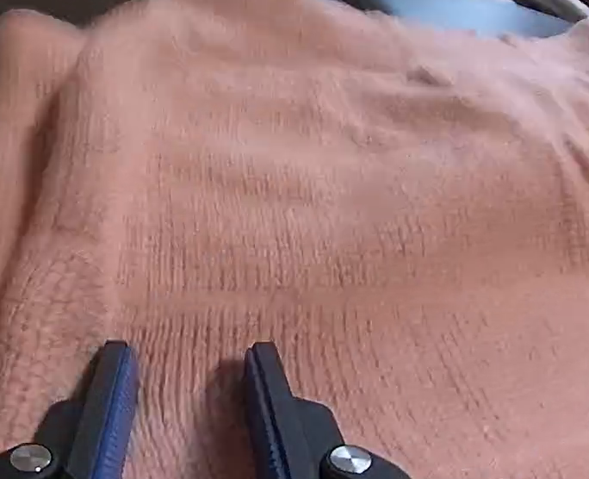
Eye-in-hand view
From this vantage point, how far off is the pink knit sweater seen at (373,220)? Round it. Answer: Approx. 16 cm.
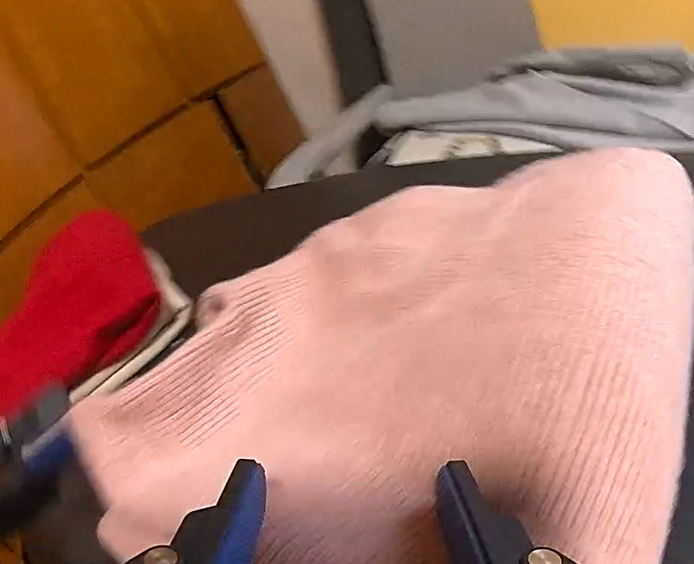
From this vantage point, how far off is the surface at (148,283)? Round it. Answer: Approx. 38 cm.
